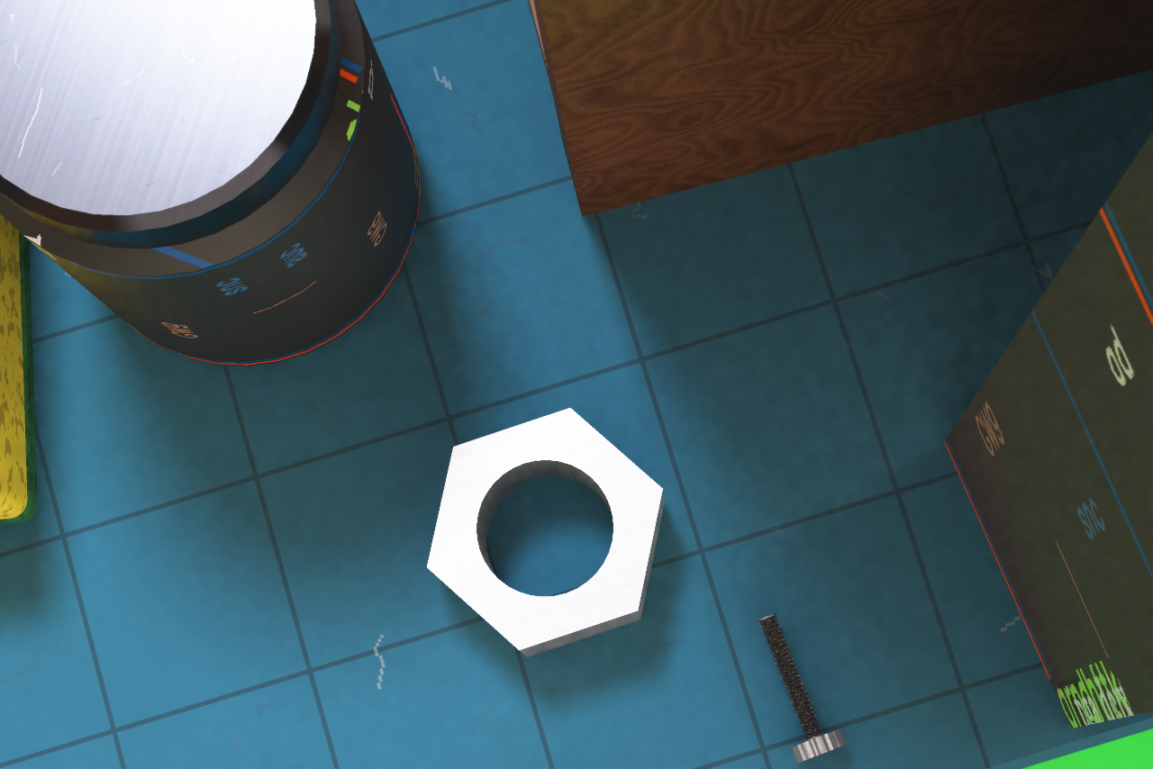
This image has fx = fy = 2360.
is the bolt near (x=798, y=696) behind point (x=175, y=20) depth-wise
yes
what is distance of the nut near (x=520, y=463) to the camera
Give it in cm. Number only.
42.3
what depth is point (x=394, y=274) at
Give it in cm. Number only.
44.3
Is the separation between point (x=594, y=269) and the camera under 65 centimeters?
yes
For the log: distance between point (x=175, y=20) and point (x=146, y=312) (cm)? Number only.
6.4
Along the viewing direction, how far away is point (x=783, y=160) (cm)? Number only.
44.9
